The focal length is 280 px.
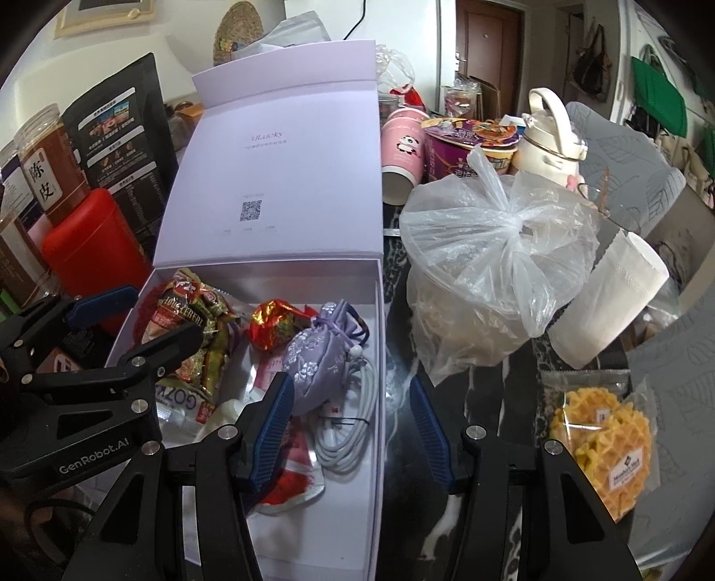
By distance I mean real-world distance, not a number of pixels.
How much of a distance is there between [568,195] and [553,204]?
0.074 ft

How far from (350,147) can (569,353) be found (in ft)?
0.887

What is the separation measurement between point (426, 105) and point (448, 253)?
765 millimetres

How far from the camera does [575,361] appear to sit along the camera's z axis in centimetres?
18.3

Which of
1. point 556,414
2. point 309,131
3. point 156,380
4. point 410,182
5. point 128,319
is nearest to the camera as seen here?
point 156,380

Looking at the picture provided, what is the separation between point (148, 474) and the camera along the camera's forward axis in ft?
0.164

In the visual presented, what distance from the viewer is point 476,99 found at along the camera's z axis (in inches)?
17.65

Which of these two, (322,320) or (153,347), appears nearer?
(153,347)

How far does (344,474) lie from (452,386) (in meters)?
0.104

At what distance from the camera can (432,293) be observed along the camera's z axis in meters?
0.165

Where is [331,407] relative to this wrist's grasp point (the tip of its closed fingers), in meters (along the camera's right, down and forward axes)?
(-0.014, 0.030, 0.042)

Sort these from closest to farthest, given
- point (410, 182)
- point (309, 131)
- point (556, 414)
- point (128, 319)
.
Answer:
point (556, 414), point (128, 319), point (309, 131), point (410, 182)

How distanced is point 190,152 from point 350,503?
14.48 inches

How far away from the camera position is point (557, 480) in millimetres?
49

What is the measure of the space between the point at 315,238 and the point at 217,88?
10.13 inches

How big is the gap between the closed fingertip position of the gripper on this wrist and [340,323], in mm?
50

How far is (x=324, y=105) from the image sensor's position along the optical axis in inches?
9.10

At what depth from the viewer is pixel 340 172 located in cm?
21.4

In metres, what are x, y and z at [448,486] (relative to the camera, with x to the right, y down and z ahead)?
(0.028, 0.053, 0.064)

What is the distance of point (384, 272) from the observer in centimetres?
27.5

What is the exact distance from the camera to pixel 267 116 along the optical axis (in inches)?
9.29

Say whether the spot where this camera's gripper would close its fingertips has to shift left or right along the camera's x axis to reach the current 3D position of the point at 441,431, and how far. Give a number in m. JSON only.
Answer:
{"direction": "right", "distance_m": 0.028}

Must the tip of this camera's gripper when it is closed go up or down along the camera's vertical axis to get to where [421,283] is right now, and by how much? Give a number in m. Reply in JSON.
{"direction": "up", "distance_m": 0.051}

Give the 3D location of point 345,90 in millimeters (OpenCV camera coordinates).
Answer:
(-7, -234, 233)

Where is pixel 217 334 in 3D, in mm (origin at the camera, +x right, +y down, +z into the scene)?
(-87, 19, 164)

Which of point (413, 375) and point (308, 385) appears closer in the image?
point (308, 385)

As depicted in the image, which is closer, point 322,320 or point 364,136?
point 322,320
